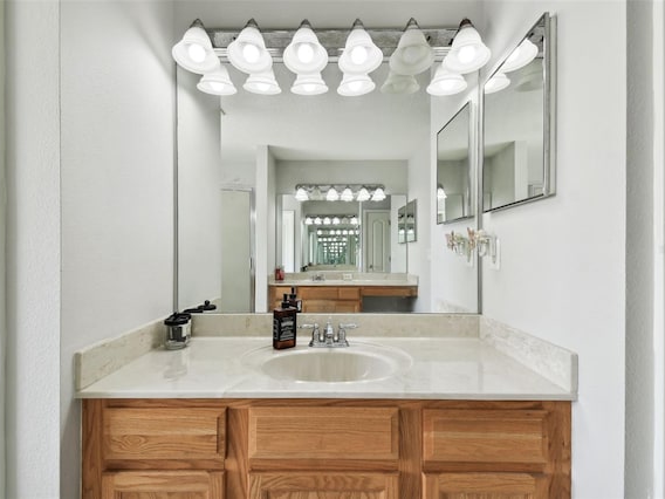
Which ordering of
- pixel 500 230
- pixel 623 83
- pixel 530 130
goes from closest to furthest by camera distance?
pixel 623 83 < pixel 530 130 < pixel 500 230

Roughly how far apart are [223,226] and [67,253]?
2.39 feet

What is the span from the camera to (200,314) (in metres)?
1.50

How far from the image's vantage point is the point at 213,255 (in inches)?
62.4

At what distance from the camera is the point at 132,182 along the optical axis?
3.83 ft

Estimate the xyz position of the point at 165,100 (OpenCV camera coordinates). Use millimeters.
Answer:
(-691, -616, 1410)

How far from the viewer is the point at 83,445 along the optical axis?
93 cm

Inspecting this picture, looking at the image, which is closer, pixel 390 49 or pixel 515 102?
pixel 515 102

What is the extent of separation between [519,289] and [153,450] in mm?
1233

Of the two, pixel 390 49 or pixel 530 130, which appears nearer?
pixel 530 130

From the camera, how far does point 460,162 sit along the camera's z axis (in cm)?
154

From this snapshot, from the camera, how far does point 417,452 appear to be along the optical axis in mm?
945

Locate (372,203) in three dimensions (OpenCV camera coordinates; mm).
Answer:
(193, -223, 1664)

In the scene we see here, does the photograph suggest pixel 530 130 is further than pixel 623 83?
Yes

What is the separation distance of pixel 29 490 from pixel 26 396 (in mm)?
246

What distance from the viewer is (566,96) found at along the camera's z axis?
3.16 feet

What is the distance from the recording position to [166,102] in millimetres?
1420

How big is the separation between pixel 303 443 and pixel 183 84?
149 centimetres

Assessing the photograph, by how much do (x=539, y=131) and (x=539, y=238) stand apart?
1.07ft

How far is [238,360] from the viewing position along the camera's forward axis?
121 cm

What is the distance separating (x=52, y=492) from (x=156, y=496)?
9.9 inches

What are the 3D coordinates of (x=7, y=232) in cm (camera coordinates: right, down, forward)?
(-85, -4, 88)

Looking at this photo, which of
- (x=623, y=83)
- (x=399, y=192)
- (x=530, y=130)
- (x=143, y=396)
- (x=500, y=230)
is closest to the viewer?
(x=623, y=83)
